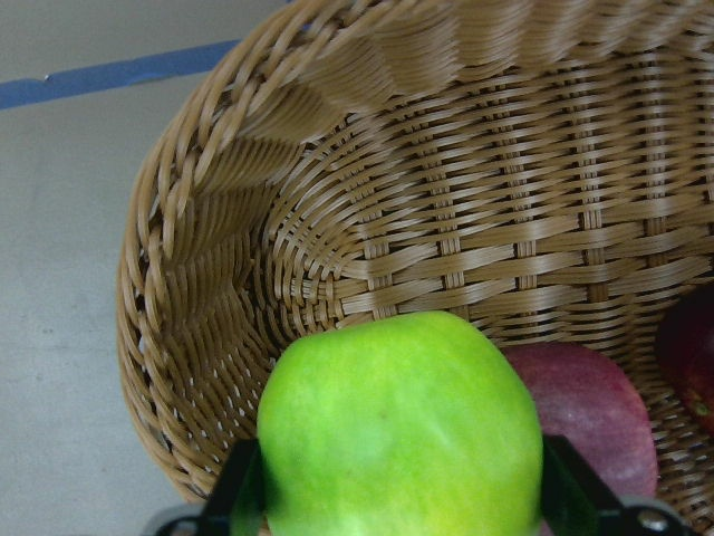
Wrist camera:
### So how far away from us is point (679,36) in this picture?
8.3in

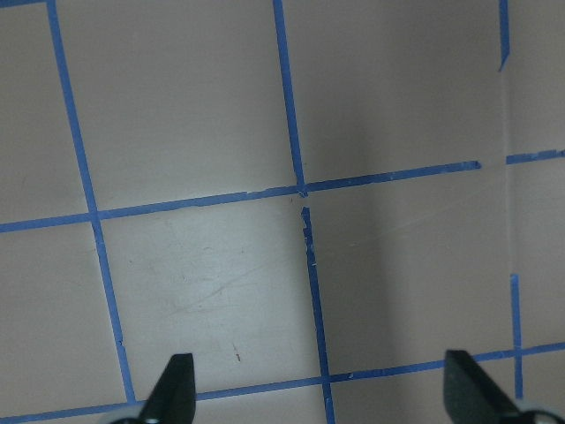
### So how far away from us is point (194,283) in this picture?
19.0in

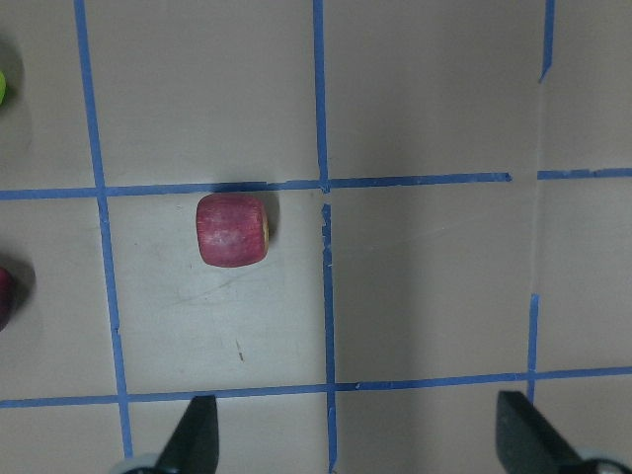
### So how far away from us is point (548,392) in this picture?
21.6in

